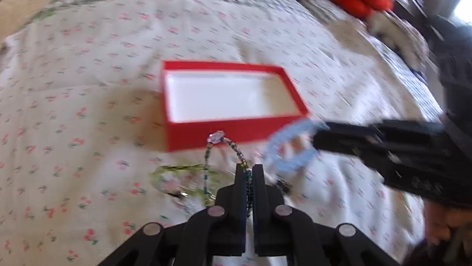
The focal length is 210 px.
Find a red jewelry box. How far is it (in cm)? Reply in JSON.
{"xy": [248, 101], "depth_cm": 26.9}
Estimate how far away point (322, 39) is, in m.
0.519
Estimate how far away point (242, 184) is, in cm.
9.7
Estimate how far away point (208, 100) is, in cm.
24.4
